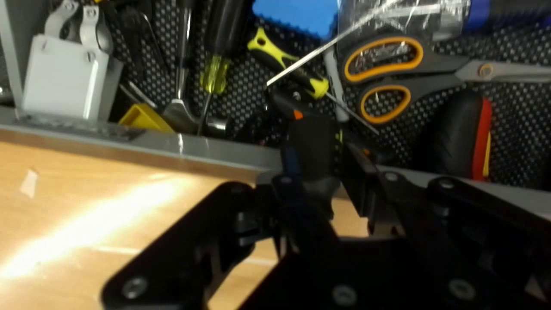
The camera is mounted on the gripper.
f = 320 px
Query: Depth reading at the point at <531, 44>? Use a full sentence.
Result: The point at <531, 44> sits 11.7 inches from the camera.
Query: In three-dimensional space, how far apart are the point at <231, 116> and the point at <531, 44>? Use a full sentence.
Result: The real-world distance between the point at <231, 116> and the point at <531, 44> is approximately 11.8 inches.
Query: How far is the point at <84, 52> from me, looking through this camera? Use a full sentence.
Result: The distance between the lens and the point at <84, 52> is 11.5 inches.
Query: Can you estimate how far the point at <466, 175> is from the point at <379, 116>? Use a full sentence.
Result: The 3D distance between the point at <379, 116> and the point at <466, 175> comes to 3.9 inches.
